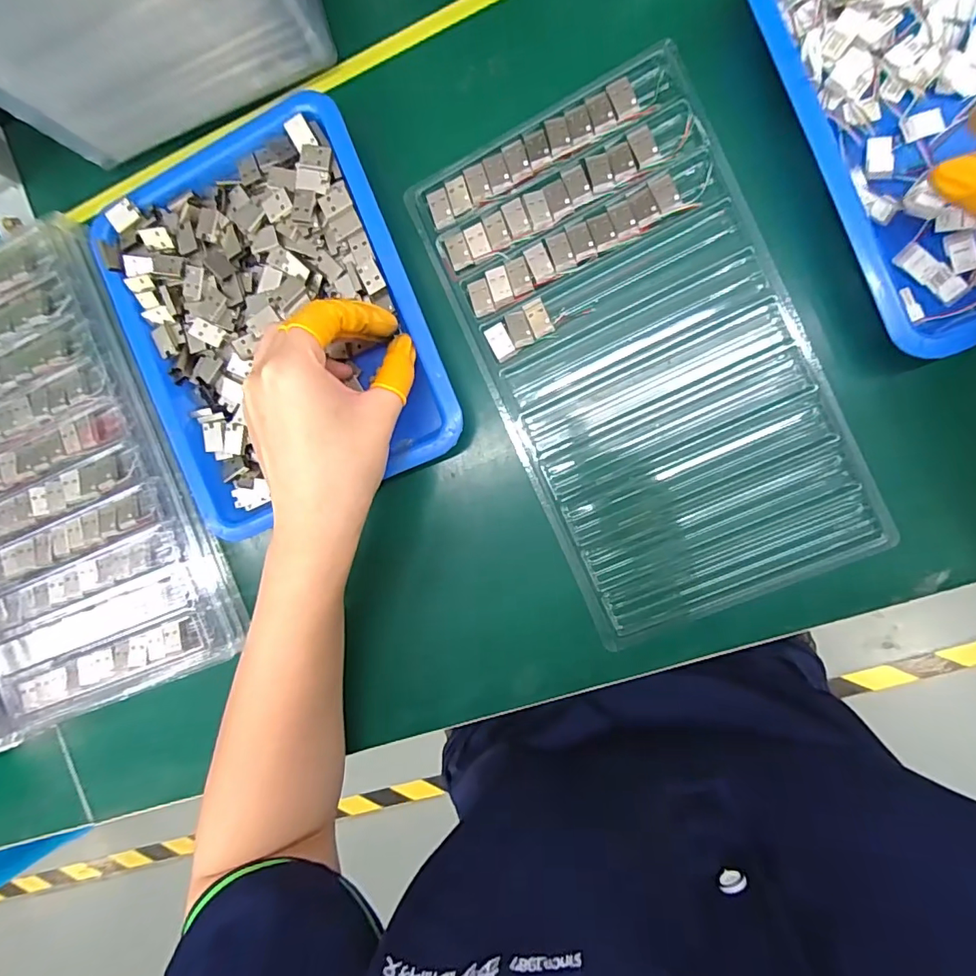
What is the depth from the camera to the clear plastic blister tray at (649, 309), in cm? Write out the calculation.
Edge pixels: (539, 116), (758, 595)
Real size parallel to the image plane: about 29.0 cm
Size in pixels = sqrt((758 - 539)^2 + (595 - 116)^2) = 527 px
Focal length: about 510 px
Depth = focal length * real size / size in pixels = 510 * 29.0 / 527 = 28.1 cm
